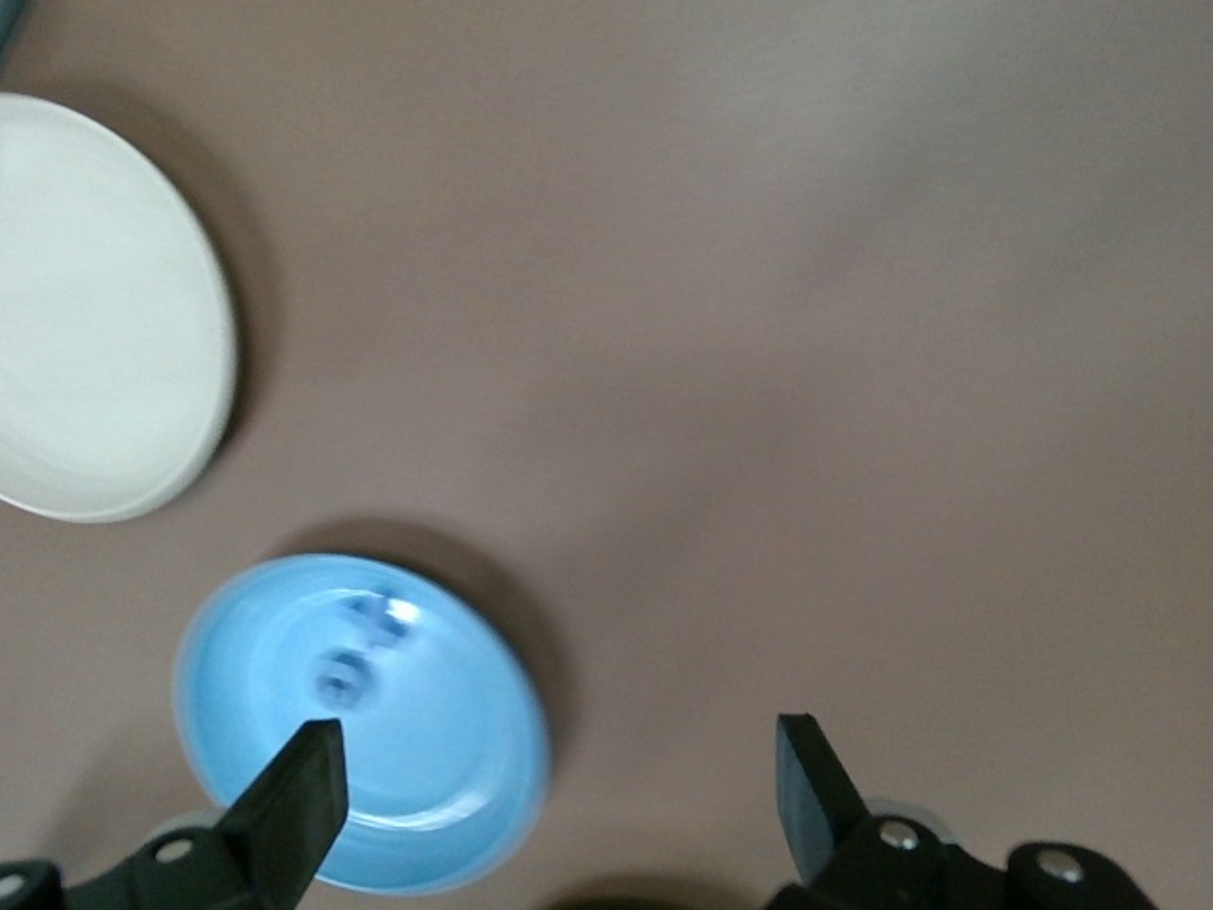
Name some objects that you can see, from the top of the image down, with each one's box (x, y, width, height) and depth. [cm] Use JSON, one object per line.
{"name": "white plate", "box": [0, 95, 237, 426], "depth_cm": 36.0}
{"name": "blue plate", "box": [174, 555, 376, 340], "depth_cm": 37.7}

